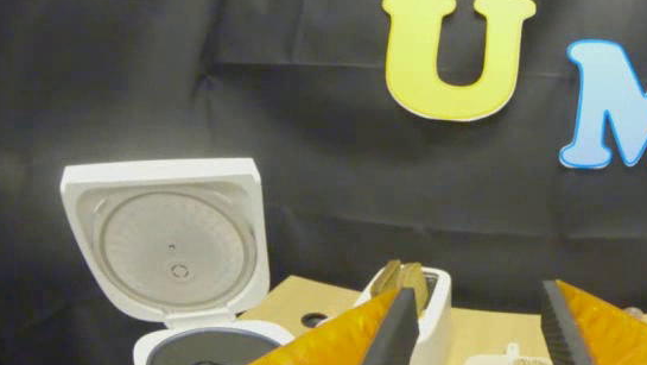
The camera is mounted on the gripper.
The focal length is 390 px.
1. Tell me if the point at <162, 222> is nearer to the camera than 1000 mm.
Yes.
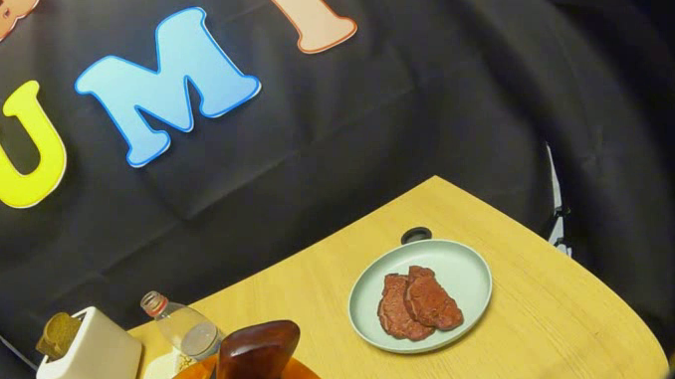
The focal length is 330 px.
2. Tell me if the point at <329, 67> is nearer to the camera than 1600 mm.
Yes.
